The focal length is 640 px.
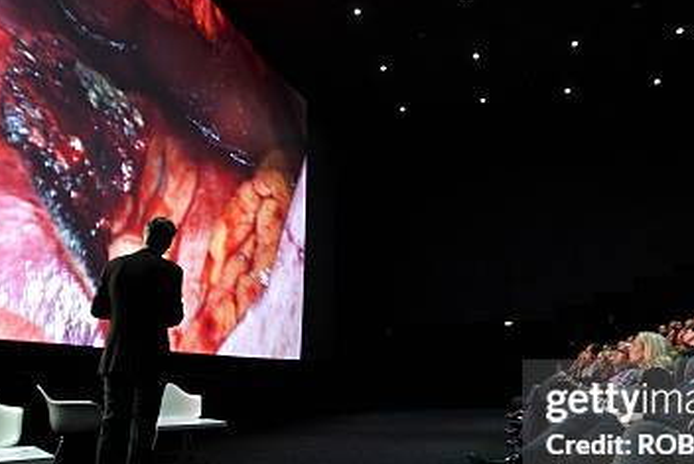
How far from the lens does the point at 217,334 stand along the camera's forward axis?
5829 mm

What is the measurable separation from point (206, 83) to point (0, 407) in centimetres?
366

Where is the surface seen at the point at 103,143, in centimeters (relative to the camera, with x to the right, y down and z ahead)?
(-162, -58, 456)

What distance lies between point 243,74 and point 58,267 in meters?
3.72

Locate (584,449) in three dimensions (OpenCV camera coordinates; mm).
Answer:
(961, 877, 2433)

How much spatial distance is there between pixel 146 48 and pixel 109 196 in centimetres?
138

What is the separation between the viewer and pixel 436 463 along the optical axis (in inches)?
186

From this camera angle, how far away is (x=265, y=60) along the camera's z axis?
26.8ft

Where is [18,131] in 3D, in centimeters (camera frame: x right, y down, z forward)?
(-184, -55, 388)

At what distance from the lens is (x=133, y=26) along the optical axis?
5160 mm

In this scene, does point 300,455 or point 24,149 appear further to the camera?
point 300,455

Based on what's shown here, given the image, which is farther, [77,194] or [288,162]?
[288,162]

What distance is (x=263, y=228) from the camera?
6.80 m

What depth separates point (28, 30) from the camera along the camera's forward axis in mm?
4081

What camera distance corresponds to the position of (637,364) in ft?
11.5

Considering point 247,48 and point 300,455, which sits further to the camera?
point 247,48

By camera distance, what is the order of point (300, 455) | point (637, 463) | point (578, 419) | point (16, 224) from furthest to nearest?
point (300, 455) → point (16, 224) → point (578, 419) → point (637, 463)

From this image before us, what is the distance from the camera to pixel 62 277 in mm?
4133

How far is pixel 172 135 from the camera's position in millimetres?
5376

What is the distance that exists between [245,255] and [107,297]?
327 centimetres

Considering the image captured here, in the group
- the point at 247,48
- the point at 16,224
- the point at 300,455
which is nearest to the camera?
the point at 16,224

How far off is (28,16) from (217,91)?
2.40 metres

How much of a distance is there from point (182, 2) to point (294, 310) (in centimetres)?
360
